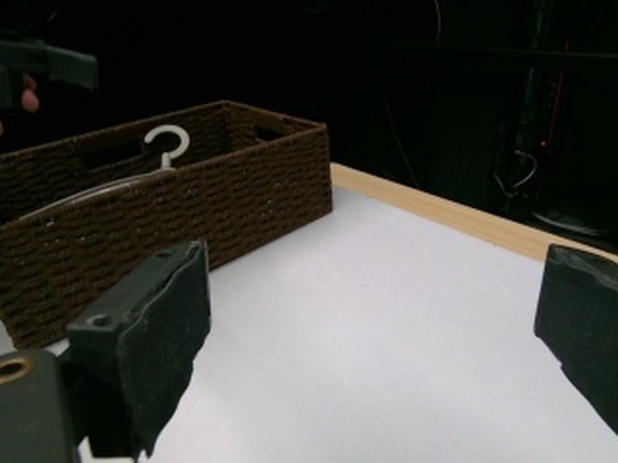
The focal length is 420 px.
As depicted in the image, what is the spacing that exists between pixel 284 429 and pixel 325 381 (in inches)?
1.98

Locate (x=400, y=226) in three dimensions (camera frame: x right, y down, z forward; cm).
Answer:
(11.8, -0.6, 53.2)

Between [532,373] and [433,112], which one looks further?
[433,112]

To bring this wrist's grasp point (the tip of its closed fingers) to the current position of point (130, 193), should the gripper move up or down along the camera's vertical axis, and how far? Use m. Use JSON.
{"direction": "up", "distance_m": 0.042}

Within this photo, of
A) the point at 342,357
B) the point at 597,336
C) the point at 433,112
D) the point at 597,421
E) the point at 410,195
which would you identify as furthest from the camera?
the point at 433,112

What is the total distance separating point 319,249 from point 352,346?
16.4 cm

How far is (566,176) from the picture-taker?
1.710 m

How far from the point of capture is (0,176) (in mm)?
559

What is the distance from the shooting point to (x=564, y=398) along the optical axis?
11.66 inches

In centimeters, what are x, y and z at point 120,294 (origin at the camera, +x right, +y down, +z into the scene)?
(-3.3, 1.1, 7.6)

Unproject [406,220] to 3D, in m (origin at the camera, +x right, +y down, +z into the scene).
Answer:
(0.128, -0.014, 0.543)

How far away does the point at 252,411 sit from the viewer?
32.1cm

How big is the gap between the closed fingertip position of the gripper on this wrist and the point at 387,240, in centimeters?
40.3

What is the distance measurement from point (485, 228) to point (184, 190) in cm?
37.5

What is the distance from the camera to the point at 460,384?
31.7cm

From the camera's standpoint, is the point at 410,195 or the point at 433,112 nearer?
the point at 410,195

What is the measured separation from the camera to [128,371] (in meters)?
0.067

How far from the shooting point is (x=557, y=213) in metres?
1.833

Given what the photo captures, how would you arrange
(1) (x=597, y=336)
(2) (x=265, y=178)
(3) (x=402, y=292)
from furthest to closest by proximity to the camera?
(2) (x=265, y=178), (3) (x=402, y=292), (1) (x=597, y=336)

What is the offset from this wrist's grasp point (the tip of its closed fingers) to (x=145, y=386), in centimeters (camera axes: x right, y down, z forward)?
(-4.2, 1.9, -4.1)

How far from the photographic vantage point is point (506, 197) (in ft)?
5.594

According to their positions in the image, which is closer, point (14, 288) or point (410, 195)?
point (14, 288)

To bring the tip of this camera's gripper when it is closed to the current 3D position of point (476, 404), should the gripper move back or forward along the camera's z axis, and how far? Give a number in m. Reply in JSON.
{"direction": "forward", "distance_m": 0.190}

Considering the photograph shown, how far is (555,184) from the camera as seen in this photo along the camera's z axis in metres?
1.751

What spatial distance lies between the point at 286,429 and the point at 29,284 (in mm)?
265

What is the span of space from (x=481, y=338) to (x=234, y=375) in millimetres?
213

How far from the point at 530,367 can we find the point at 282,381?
198 millimetres
